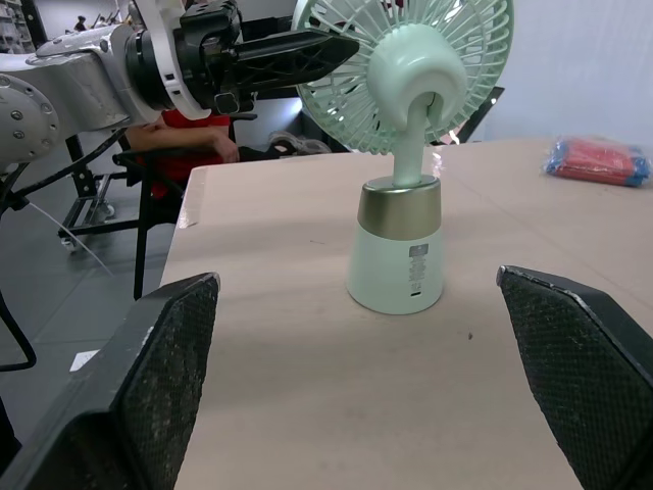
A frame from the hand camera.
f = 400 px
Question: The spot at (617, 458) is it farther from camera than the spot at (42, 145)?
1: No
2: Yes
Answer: 1

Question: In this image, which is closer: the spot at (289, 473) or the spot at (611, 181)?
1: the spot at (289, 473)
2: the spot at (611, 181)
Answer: 1

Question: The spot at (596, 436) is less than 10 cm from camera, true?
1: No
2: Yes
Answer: 2

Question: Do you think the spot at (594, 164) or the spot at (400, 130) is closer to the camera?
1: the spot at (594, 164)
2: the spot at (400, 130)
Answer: 2

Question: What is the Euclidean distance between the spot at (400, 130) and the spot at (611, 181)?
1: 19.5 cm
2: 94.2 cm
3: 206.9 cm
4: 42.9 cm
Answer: 4

